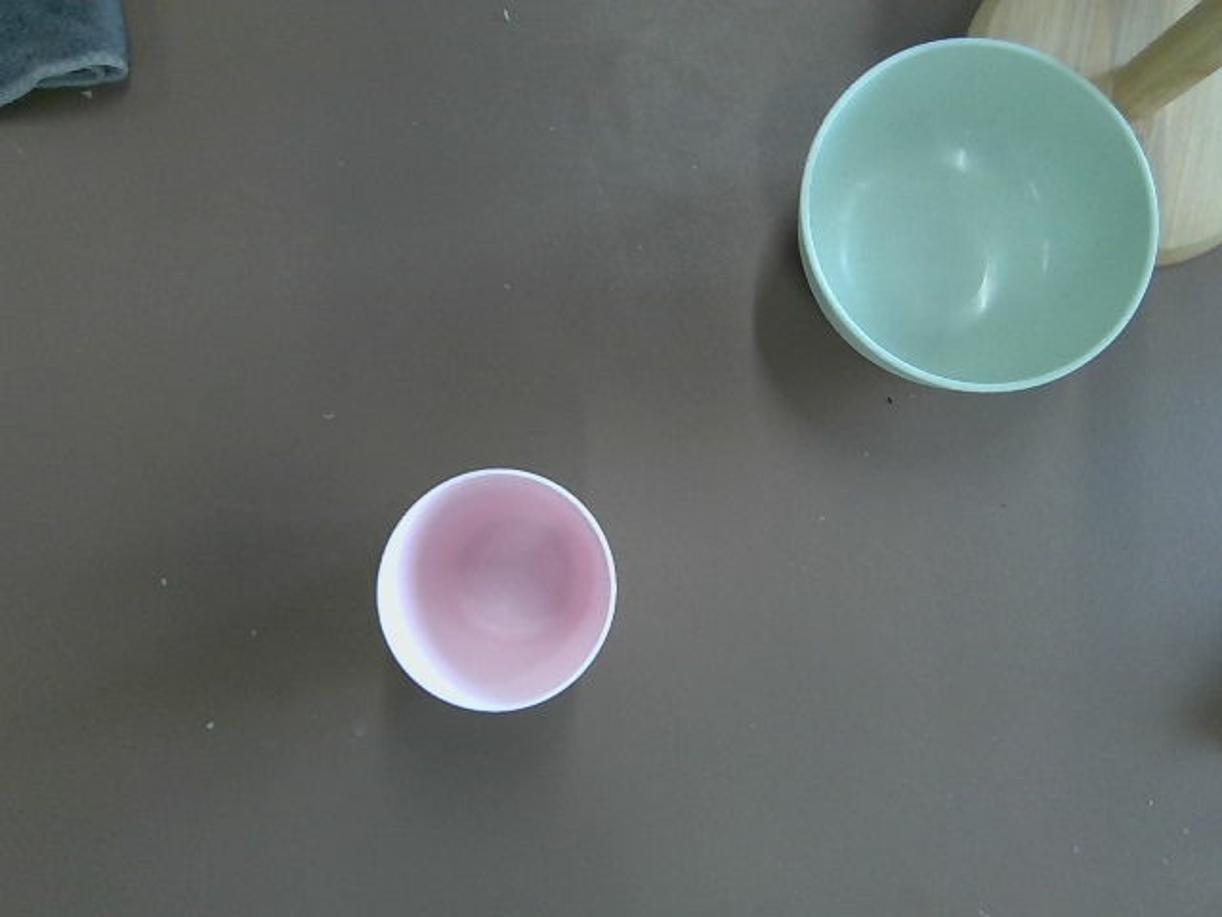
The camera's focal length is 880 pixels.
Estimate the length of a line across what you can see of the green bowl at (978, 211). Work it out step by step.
Real size: about 13.0 cm
Edge pixels: (977, 41), (977, 390)
Size in pixels = 390 - 41 = 349 px
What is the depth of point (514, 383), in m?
0.369
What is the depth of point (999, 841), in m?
0.362
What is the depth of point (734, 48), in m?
0.383
